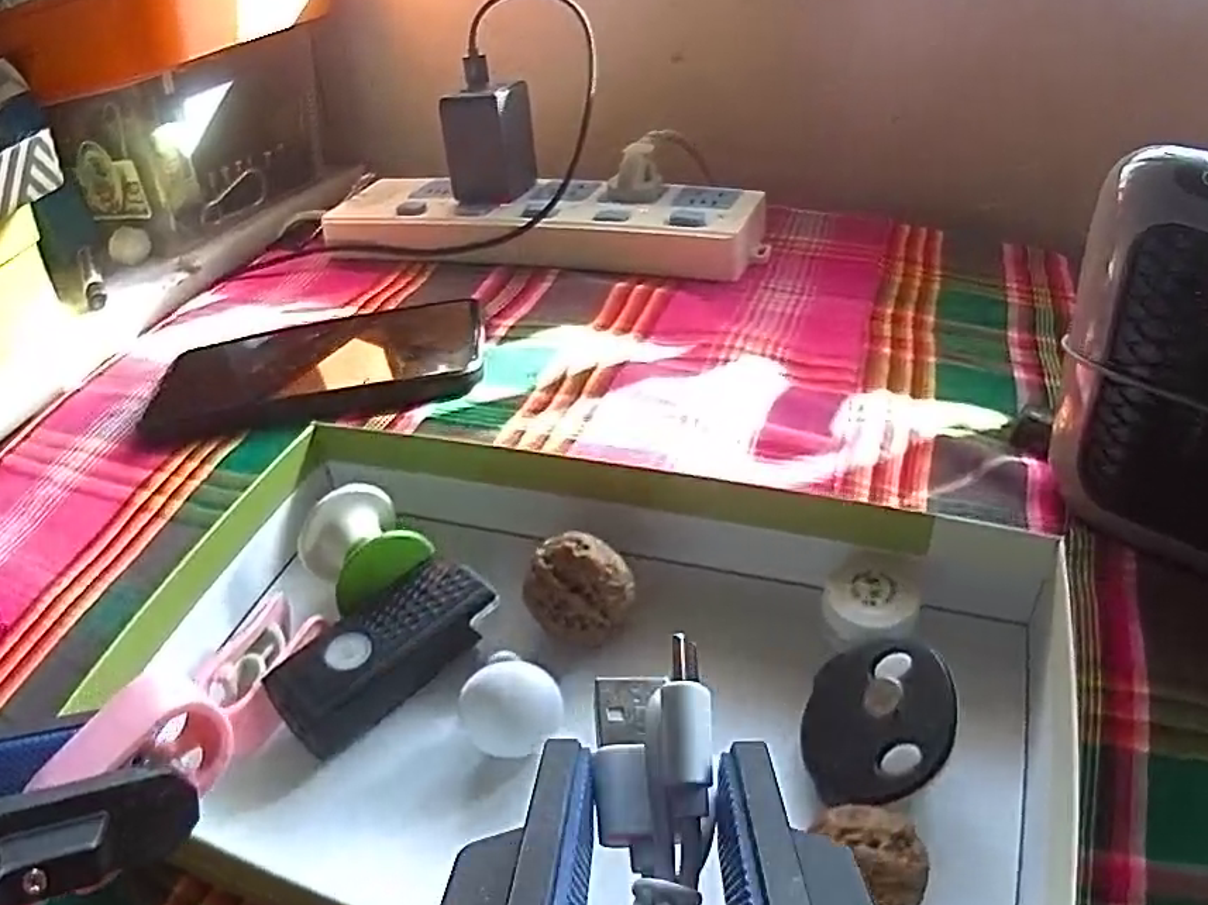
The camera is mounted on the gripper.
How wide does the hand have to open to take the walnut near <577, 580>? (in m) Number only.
0.029
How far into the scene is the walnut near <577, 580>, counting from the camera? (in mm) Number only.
232
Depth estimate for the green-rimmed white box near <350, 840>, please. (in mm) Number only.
201
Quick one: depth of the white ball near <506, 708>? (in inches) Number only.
8.2
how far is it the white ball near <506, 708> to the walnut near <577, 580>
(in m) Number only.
0.042
